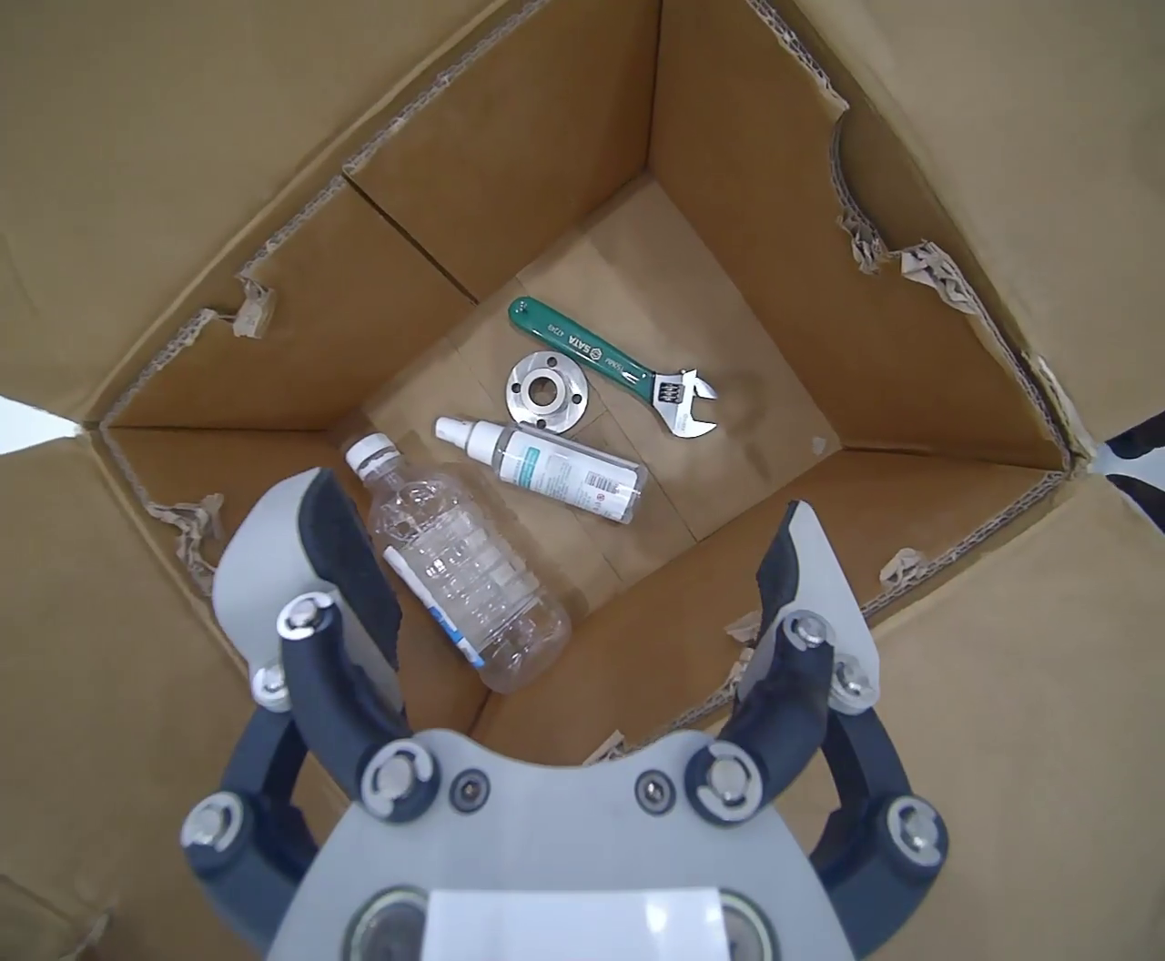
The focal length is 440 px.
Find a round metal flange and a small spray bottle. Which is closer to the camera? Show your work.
Round metal flange: at (546, 391), depth ≈ 30.3 cm
Small spray bottle: at (546, 468), depth ≈ 27.0 cm
Compare the depths: 27.0 < 30.3
Closer: small spray bottle
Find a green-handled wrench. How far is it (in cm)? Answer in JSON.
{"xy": [618, 362], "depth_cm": 28.6}
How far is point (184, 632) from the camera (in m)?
0.171
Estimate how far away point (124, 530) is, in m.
0.172
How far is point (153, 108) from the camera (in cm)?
12.4
